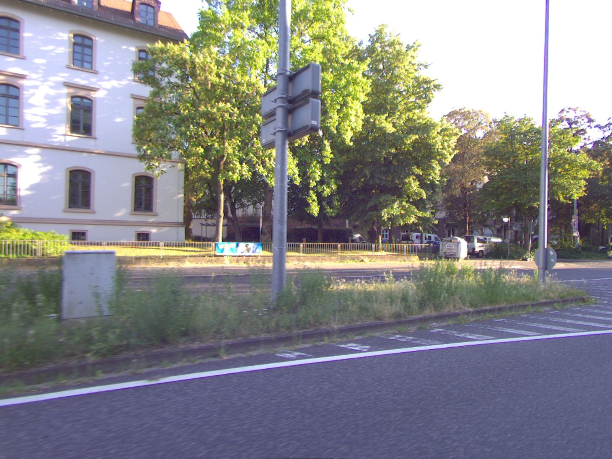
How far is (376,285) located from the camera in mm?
7381

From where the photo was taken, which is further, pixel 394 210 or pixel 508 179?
pixel 508 179

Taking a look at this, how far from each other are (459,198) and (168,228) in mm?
37651

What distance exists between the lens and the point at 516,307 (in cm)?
747

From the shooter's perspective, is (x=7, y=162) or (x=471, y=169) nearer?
(x=7, y=162)

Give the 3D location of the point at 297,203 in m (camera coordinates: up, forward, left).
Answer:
(1.97, 29.86, 0.68)

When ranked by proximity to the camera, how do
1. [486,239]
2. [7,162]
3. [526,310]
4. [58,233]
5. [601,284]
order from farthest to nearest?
[486,239] > [7,162] > [58,233] > [601,284] > [526,310]

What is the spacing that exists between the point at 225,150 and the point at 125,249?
738cm

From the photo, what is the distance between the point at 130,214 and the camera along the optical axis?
23.2 metres

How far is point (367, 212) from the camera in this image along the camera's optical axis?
25301 millimetres

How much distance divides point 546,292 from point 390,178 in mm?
17712

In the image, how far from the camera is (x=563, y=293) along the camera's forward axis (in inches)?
339

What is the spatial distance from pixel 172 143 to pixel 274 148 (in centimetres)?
1516

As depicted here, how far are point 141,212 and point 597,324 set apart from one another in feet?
75.7

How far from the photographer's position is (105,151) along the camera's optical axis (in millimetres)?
22587

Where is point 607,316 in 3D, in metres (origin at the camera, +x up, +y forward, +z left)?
(-1.51, 6.81, -5.45)

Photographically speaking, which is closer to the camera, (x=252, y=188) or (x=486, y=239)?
(x=252, y=188)

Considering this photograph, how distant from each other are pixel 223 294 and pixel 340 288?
2276mm

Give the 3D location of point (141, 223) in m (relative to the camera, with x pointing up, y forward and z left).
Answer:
(0.33, 23.46, 10.26)

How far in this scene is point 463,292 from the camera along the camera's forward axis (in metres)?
7.58

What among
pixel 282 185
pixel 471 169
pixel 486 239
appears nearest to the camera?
pixel 282 185

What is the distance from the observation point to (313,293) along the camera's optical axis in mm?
6093

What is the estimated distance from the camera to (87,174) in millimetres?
27549
